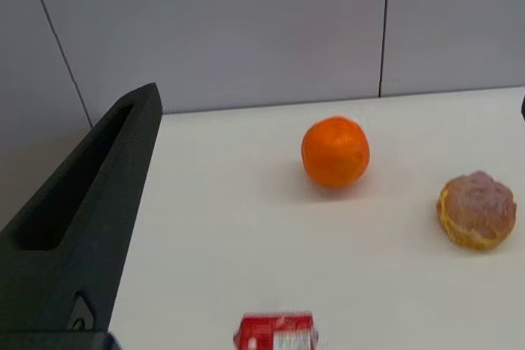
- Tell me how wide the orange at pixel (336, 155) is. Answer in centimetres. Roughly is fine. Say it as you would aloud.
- Seven centimetres
